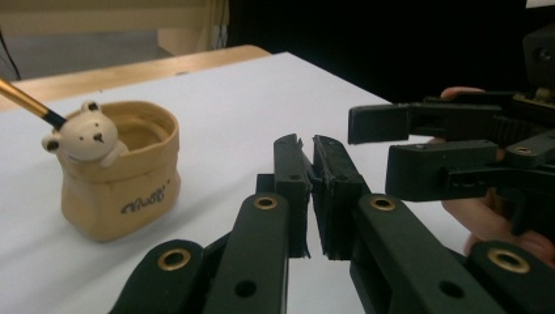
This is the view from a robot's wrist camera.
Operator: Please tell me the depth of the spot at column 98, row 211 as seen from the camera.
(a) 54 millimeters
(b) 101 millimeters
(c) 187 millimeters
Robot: c
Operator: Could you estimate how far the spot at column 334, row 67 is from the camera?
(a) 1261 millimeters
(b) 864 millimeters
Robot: a
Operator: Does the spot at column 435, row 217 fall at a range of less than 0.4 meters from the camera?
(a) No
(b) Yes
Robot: b
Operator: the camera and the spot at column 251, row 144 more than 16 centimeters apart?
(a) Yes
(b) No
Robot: a
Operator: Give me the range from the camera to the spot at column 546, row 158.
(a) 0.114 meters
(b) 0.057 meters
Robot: a
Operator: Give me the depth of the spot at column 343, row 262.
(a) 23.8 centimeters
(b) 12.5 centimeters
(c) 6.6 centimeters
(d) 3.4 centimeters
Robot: a
